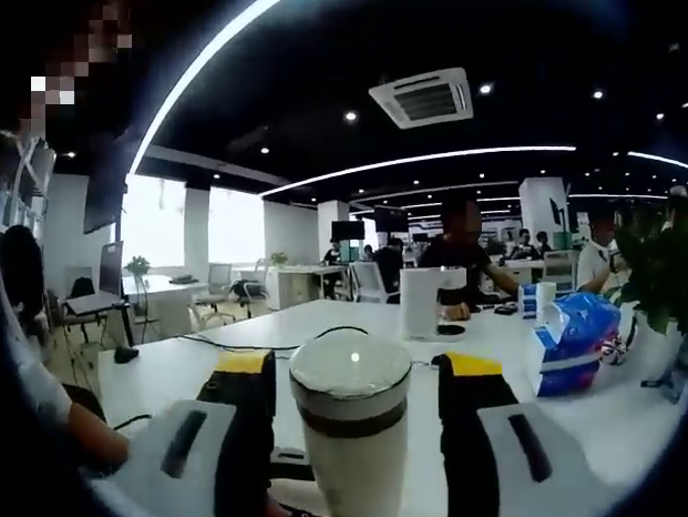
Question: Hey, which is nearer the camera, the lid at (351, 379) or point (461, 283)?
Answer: The lid at (351, 379)

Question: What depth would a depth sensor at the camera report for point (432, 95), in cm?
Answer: 193.8 cm

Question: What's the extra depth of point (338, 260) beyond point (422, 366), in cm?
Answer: 422.9 cm

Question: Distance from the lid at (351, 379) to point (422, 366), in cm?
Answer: 47.6 cm

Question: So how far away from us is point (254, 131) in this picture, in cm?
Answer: 314.9 cm

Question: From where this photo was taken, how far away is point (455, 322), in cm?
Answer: 77.5 cm

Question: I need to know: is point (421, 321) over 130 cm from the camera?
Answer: No

